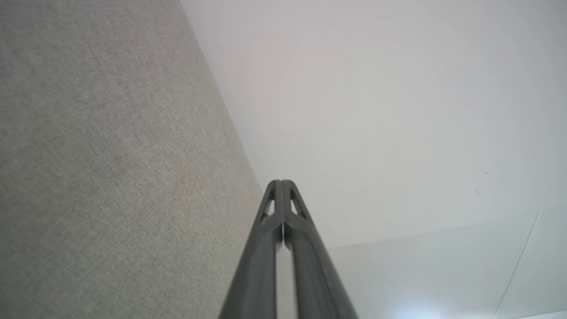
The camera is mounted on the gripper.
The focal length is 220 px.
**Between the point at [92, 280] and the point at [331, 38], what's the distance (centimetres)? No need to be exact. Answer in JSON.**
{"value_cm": 55}

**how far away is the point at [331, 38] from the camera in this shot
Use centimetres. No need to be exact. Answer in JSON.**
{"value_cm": 49}

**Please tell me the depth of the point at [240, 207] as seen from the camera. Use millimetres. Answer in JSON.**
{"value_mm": 348}

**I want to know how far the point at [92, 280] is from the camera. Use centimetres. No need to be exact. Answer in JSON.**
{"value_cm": 14}

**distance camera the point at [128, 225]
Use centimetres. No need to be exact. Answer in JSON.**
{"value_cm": 17}

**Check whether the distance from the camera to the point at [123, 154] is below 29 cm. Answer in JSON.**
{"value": true}

